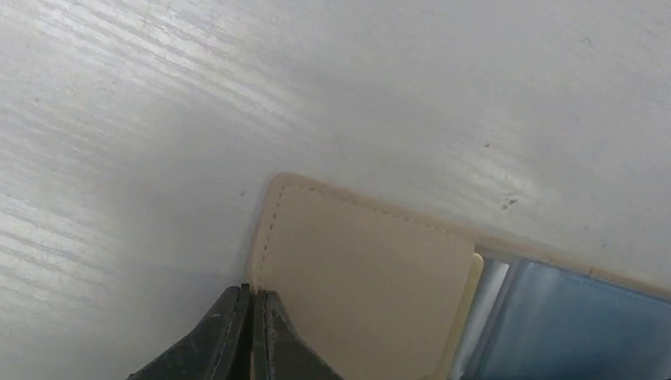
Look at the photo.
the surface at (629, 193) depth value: 180 mm.
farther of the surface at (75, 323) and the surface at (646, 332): The surface at (646, 332).
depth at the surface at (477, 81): 162 mm.
